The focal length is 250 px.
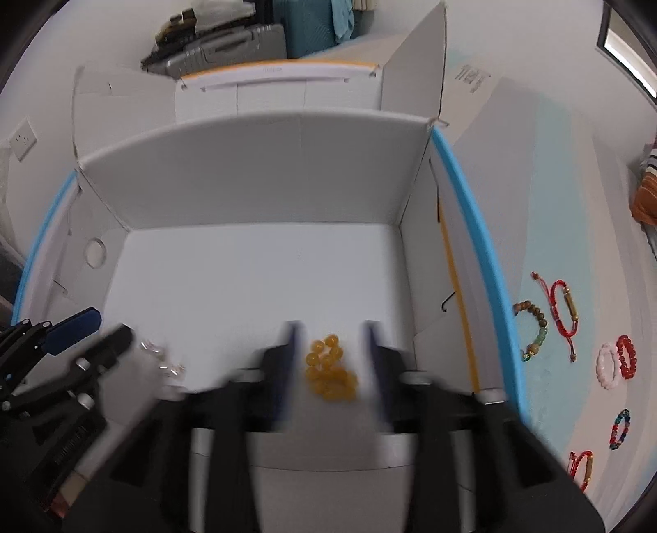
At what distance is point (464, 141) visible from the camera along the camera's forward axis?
0.364 metres

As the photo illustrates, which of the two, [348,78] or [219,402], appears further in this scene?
[348,78]

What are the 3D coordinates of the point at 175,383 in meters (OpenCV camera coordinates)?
(-0.136, 0.099, 0.166)

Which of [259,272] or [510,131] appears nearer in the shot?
[259,272]

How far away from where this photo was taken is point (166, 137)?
147 mm

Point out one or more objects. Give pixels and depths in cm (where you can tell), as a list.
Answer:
- amber bead bracelet (331,374)
- pearls (162,361): 17.5 cm

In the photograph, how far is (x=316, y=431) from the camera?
158 millimetres

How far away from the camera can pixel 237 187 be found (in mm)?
202

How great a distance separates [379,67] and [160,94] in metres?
0.347

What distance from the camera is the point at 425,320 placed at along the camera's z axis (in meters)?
0.172

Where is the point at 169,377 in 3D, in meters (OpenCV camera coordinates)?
(-0.143, 0.095, 0.169)

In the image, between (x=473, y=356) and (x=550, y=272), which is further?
(x=550, y=272)

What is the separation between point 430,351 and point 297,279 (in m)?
0.124

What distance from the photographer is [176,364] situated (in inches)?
6.89

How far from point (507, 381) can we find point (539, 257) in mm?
254

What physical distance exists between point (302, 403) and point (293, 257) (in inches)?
4.99

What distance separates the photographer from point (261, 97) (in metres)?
0.315

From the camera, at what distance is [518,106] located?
513mm
